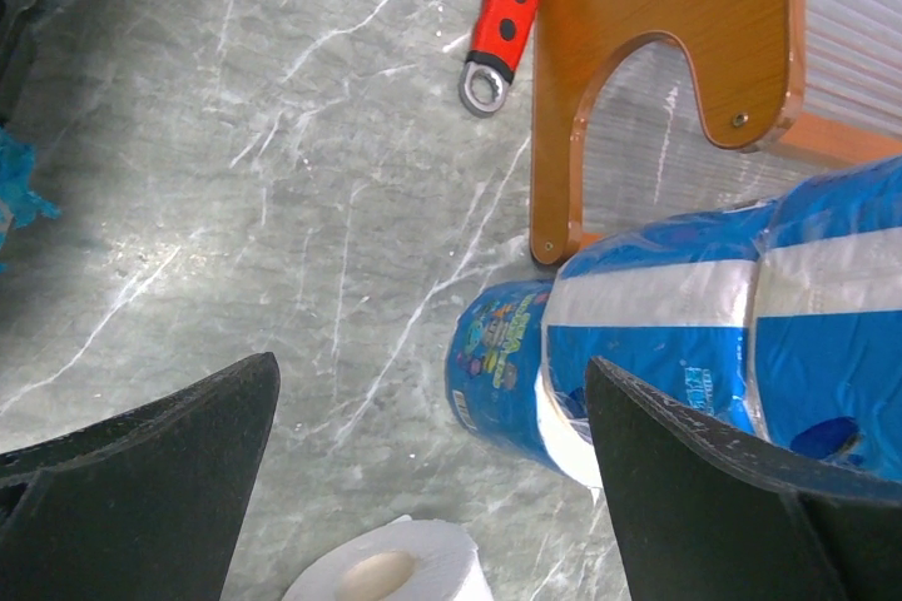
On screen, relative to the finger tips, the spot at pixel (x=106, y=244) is higher.
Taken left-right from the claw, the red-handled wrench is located 3.3 centimetres to the right.
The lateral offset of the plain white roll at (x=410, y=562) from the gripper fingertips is 1.4 centimetres to the left.
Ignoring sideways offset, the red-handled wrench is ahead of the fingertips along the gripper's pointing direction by 25.4 centimetres.
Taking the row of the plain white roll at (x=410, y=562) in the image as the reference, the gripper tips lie above it.
